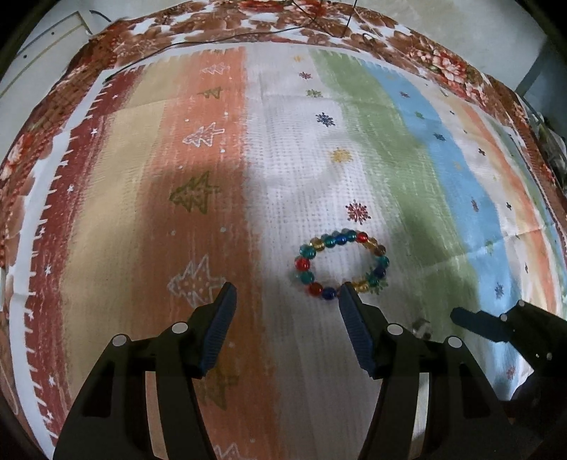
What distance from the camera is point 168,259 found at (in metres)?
0.137

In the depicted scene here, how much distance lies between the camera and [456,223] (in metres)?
0.190

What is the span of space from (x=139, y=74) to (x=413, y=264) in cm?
46.8

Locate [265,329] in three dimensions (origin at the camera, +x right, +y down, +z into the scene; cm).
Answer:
(-1.4, 6.2, 13.0)

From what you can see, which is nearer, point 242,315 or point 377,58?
point 242,315

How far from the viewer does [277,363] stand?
0.121m

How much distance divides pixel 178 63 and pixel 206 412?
0.441m

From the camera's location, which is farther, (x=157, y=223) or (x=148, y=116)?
(x=148, y=116)

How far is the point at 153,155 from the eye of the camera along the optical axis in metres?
0.169

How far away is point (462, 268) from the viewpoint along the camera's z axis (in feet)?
0.555

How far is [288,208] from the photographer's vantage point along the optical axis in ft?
0.542

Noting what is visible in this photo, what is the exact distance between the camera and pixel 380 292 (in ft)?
0.494

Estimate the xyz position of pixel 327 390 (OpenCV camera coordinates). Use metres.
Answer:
(0.027, 0.105, 0.117)

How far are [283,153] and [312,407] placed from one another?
20.3cm

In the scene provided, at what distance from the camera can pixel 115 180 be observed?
154 millimetres

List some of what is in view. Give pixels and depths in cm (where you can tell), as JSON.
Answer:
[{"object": "striped cloth", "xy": [291, 177], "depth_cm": 17.7}, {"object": "bracelet", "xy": [342, 264]}]

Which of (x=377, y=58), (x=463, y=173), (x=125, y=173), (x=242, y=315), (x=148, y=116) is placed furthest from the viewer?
(x=377, y=58)
